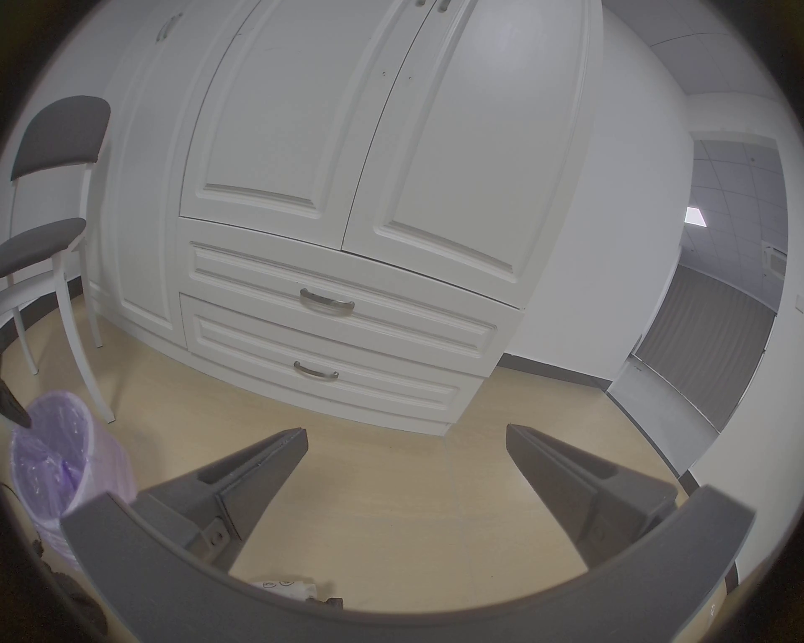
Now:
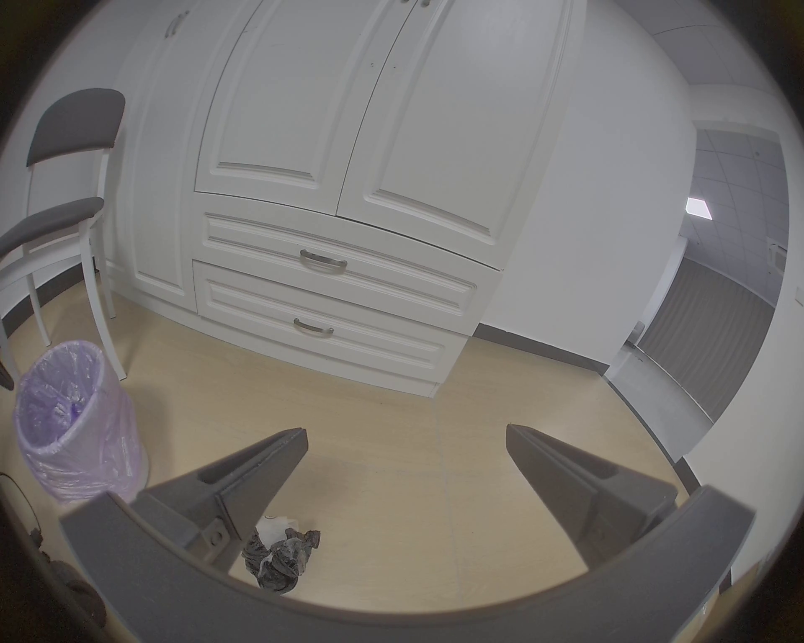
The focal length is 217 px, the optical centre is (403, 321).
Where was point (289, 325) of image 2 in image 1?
[288, 368]
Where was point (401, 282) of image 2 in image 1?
[415, 325]
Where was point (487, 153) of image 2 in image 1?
[511, 182]
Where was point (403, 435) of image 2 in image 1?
[416, 482]
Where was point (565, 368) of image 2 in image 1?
[570, 388]
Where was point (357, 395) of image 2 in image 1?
[364, 439]
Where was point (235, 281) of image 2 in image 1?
[227, 319]
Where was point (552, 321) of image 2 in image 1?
[556, 343]
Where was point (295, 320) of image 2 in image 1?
[296, 364]
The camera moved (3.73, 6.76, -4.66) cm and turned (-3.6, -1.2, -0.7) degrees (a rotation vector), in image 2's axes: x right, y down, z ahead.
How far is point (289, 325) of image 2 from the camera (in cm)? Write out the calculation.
In image 1: (288, 368)
Lens distortion: too large to triangulate
Depth ~ 54.7 cm
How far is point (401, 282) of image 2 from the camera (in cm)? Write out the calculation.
In image 1: (415, 325)
Lens distortion: small
Corrected for the turn = (415, 325) rotated by (3.6, 1.2, 0.7) degrees = (420, 312)
Parallax in y = 312 - 282 = 30 px
Pixels from centre = 312 - 321 = -9 px
Depth = (focal length * move down - pixels from centre * move ahead) / parallax = (217 * 6.76 - (-9) * (-4.66)) / 30 = (1466.92 - 41.94) / 30 = 1424.98 / 30 = 47.5 cm
